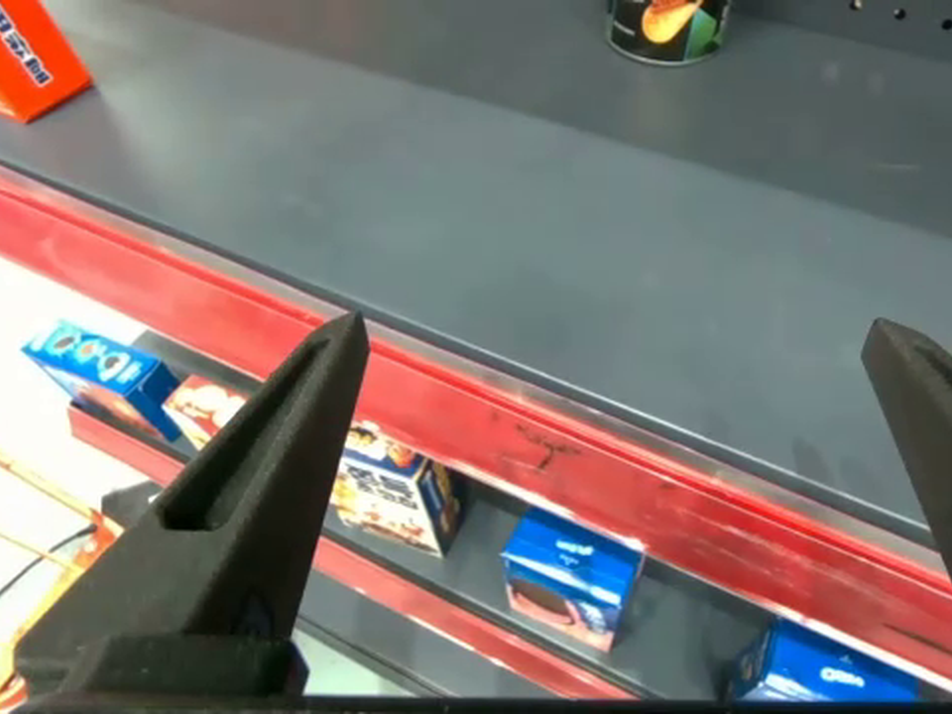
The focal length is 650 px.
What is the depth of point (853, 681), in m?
0.397
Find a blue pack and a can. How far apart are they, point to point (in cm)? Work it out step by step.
Blue pack: at (570, 566), depth ≈ 45.9 cm
Can: at (663, 30), depth ≈ 38.3 cm
Gap across the image ≈ 34.7 cm
Depth gap = 45.9 - 38.3 = 7.6 cm
Distance = √(gap across the image² + depth gap²) = √(34.7² + 7.6²) = 35.5 cm
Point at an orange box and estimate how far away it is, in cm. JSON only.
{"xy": [14, 70], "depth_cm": 32.1}
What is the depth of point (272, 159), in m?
0.328
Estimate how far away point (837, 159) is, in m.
0.360
